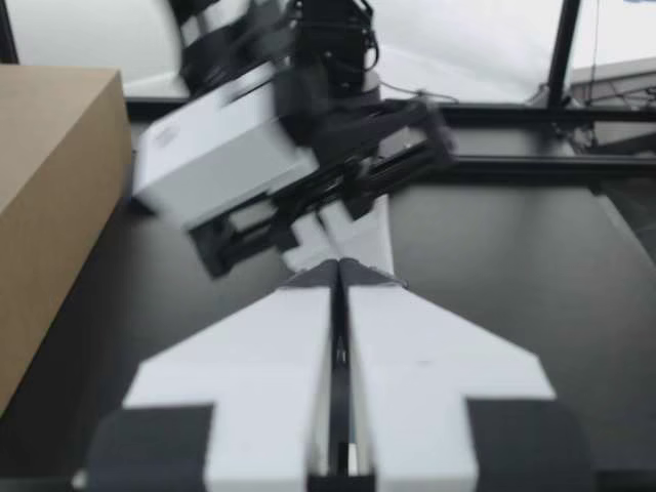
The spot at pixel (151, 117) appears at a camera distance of 88.0cm.
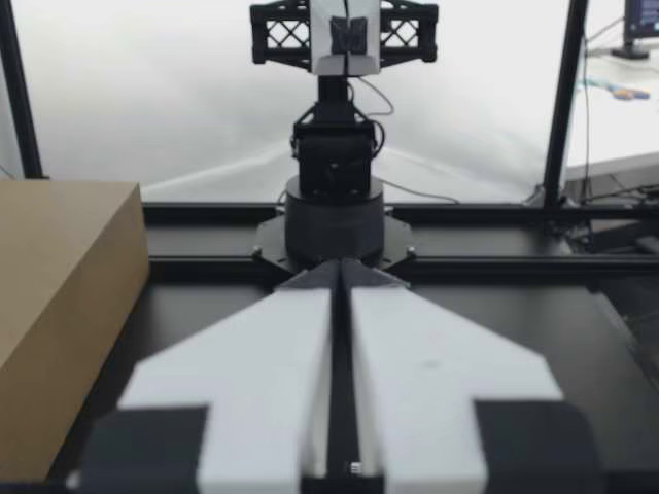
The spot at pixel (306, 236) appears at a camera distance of 77.3cm.
